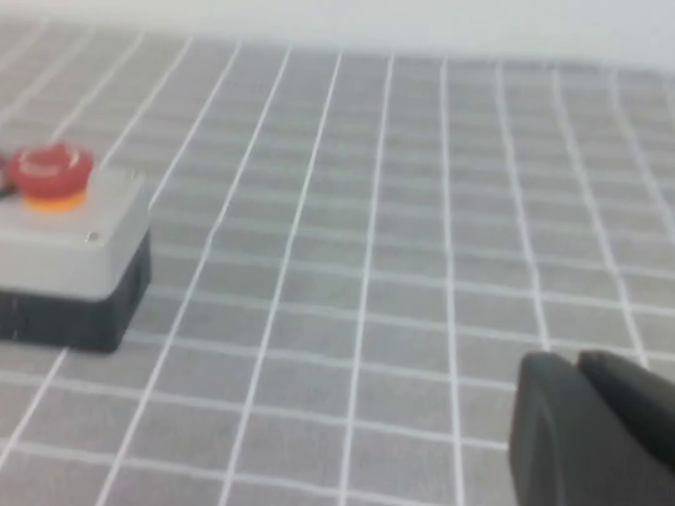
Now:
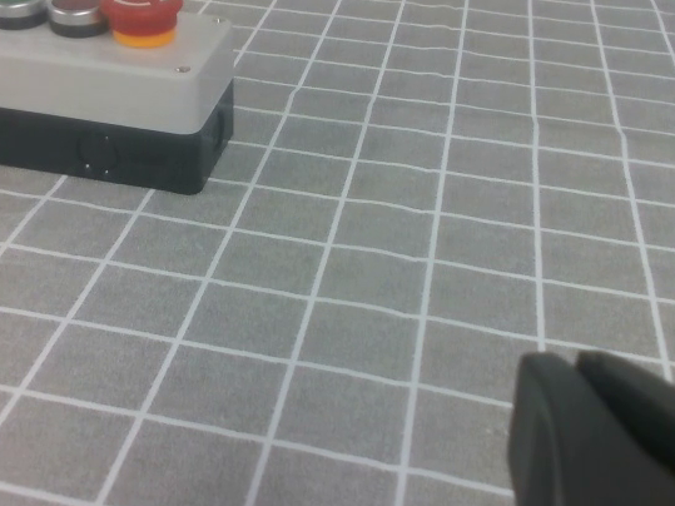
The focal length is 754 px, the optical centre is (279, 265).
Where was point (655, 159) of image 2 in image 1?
[566, 293]
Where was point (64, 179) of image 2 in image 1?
out of view
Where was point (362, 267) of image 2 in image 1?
[282, 433]
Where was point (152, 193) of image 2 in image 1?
[64, 355]
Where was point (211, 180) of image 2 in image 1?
[126, 337]
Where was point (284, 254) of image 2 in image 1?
[202, 423]
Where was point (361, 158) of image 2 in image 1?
[281, 303]
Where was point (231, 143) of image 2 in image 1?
[148, 292]
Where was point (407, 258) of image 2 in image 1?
[328, 420]
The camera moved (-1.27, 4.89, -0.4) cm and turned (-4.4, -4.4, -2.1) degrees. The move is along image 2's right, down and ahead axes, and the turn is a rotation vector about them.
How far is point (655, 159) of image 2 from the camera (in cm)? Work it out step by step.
In image 1: (566, 293)
Lens distortion: small
Without the rotation = (566, 293) rotated by (4.4, 4.4, 2.1) degrees = (634, 247)
Shift in y = 247 - 159 = 88 px
Pixels from centre = 247 - 265 = -18 px
Depth = (focal length * move down - pixels from centre * move ahead) / shift = (754 * 4.89 - (-18) * (-0.4)) / 88 = (3687.06 - 7.2) / 88 = 3679.86 / 88 = 41.8 cm
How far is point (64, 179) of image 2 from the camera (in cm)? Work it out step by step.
In image 1: out of view, so can't triangulate
Estimated depth: about 39.3 cm
